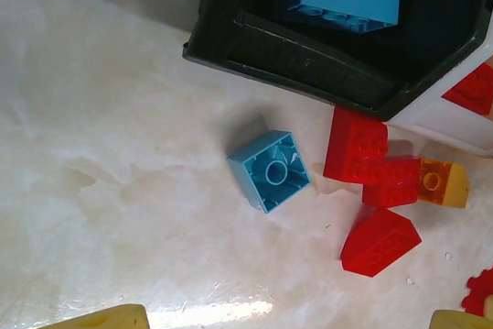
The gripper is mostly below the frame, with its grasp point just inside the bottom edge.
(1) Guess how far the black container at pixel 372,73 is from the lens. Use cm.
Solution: 18cm
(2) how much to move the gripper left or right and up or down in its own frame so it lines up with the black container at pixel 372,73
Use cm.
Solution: 4cm right and 5cm up
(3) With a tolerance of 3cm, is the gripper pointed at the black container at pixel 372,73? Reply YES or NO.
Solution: NO
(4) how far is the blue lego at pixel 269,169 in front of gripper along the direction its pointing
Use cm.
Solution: 11cm
